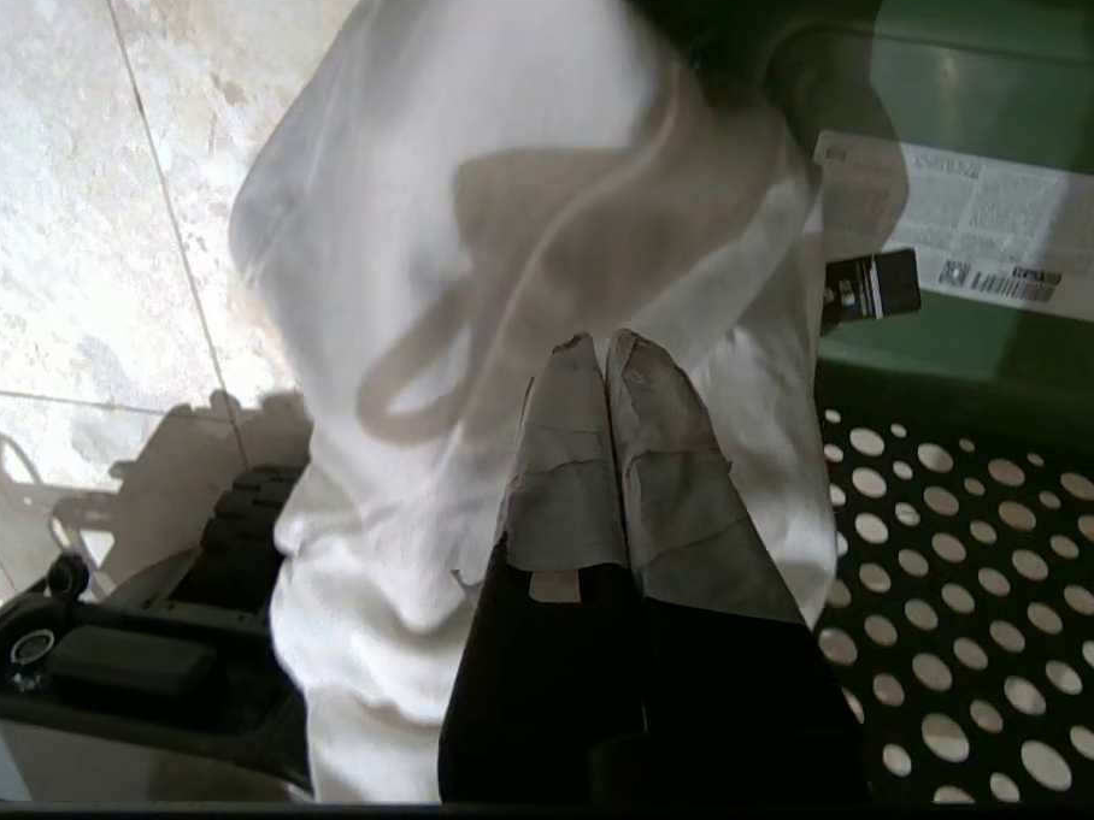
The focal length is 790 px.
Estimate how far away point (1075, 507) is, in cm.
41.9
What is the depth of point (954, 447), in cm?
46.0
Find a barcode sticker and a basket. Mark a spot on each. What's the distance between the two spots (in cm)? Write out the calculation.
Barcode sticker: pixel (1017, 230), depth ≈ 40.0 cm
Basket: pixel (1029, 350), depth ≈ 43.2 cm
Offset in the image plane ≈ 6.5 cm
Depth offset = 43.2 - 40.0 = 3.2 cm
Total distance = sqrt(offset in the image plane^2 + depth offset^2) = sqrt(6.5^2 + 3.2^2) = 7.2 cm
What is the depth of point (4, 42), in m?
0.46
